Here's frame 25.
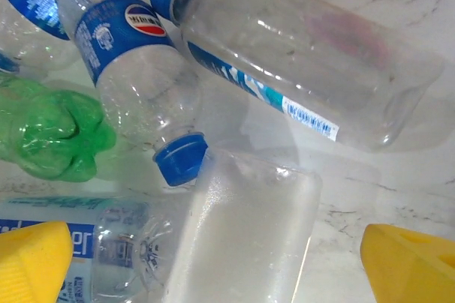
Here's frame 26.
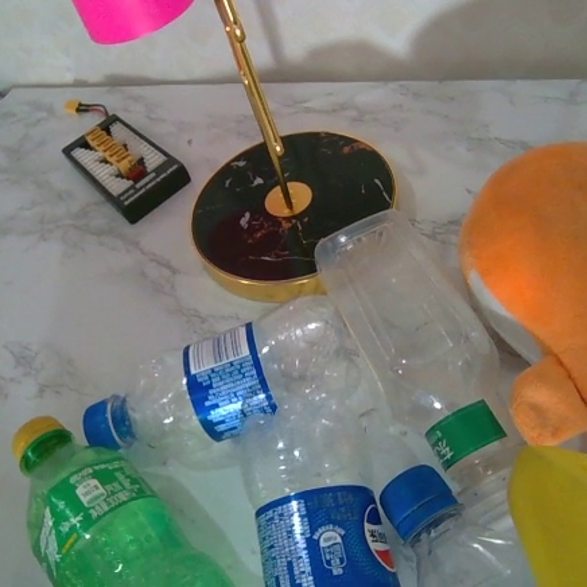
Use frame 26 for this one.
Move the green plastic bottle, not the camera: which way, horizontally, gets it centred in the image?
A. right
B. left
A.
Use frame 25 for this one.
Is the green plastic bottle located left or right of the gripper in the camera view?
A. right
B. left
B.
